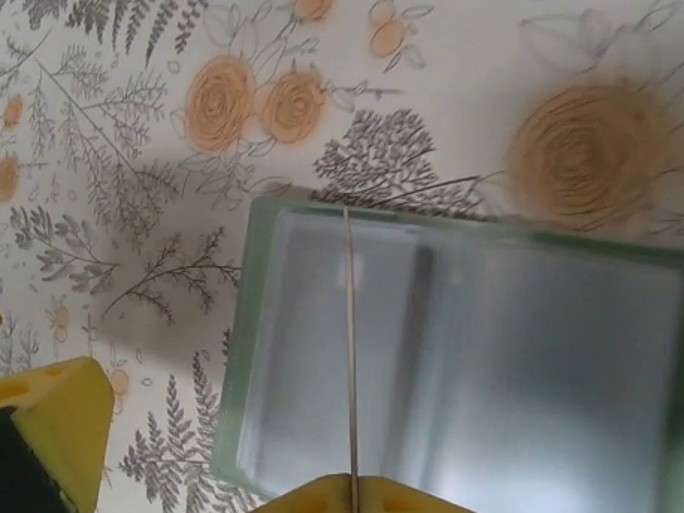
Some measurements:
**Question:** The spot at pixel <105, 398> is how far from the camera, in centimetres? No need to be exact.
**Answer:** That's 16cm.

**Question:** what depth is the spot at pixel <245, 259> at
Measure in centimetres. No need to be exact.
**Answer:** Approximately 22cm.

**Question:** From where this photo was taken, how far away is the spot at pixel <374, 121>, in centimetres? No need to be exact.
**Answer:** The depth is 20cm.

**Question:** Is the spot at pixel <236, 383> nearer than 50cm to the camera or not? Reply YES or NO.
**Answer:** YES

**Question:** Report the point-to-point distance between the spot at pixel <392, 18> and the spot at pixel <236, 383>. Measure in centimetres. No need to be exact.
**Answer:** Around 14cm.

